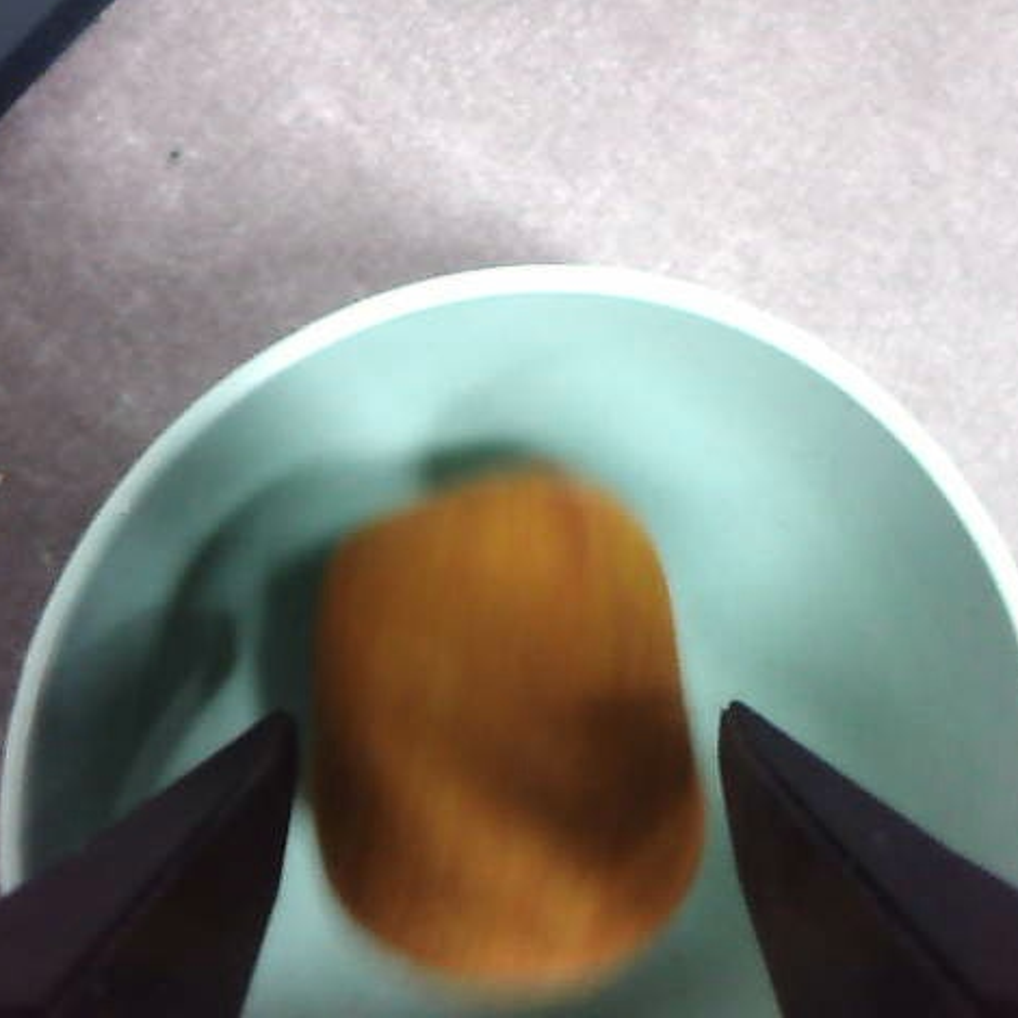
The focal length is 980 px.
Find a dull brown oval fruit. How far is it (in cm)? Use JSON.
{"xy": [507, 795], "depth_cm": 11.6}
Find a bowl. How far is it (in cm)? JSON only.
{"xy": [850, 596], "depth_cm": 14.3}
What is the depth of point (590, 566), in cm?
12.5
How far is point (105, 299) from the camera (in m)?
0.161
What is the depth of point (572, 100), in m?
0.177
